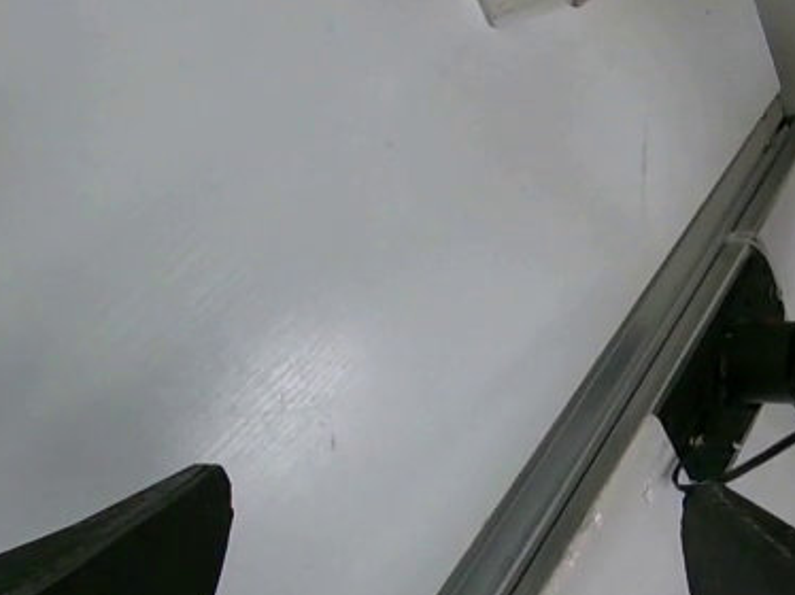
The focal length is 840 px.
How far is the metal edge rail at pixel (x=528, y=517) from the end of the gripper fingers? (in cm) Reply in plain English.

Measured at the fingertips, my distance to the metal edge rail at pixel (x=528, y=517) is 35.7cm.

